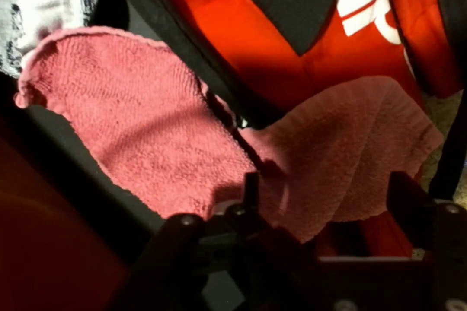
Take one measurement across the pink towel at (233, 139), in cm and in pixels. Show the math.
True size ≈ 25.4 cm
Edge pixels: (14, 101), (415, 172)
Apparent size = sqrt((415 - 14)^2 + (172 - 101)^2) = 407 px
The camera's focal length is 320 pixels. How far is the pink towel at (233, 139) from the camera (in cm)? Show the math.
Depth = focal length * true size / apparent size = 320 * 25.4 / 407 = 20.0 cm
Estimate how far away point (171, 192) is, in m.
0.187
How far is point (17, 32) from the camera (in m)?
0.185
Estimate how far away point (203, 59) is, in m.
0.131
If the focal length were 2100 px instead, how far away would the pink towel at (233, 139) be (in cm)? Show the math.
Depth = focal length * true size / apparent size = 2100 * 25.4 / 407 = 131.1 cm
